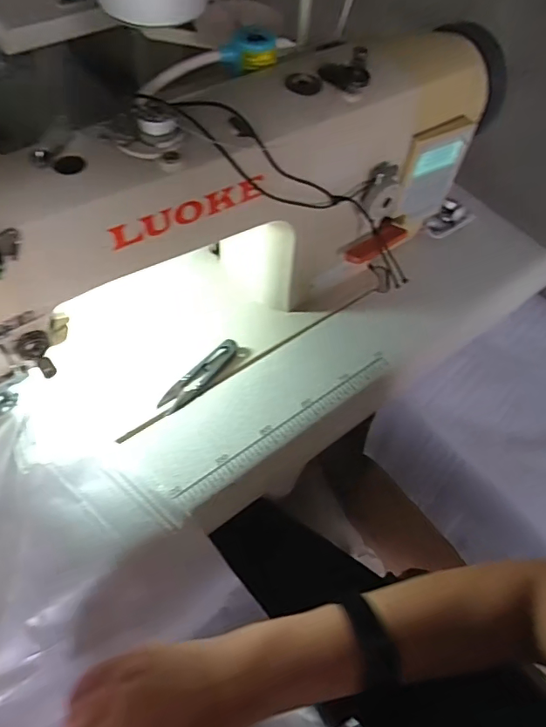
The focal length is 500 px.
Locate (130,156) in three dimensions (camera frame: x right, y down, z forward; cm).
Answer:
(-9.6, -14.0, 33.8)

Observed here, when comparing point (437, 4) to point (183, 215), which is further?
point (437, 4)

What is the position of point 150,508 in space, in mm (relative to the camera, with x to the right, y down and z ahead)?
(-104, 124, 425)

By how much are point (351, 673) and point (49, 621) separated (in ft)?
0.749

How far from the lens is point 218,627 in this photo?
1.587 feet

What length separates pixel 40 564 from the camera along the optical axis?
1.319 ft

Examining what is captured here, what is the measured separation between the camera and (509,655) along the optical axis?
0.344 metres

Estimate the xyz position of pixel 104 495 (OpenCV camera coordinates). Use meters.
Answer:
(-0.144, 0.113, 0.425)

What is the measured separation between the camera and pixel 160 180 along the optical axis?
0.340 meters

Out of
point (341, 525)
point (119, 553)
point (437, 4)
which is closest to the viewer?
point (119, 553)

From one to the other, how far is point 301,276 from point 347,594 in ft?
1.410

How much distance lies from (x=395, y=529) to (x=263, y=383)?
78.0cm

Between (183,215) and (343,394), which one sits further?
(343,394)

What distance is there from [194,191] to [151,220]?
0.127 ft

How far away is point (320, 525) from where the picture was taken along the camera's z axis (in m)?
1.246

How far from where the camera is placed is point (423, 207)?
22.58 inches

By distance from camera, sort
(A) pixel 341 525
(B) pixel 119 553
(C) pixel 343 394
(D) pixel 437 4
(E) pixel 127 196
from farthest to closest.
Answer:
(A) pixel 341 525, (D) pixel 437 4, (C) pixel 343 394, (B) pixel 119 553, (E) pixel 127 196

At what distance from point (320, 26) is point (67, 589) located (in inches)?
28.69

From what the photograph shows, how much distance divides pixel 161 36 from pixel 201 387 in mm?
591

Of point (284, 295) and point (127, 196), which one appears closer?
point (127, 196)

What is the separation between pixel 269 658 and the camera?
1.088 feet

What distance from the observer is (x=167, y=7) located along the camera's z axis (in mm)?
710

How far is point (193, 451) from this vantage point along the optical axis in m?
0.462
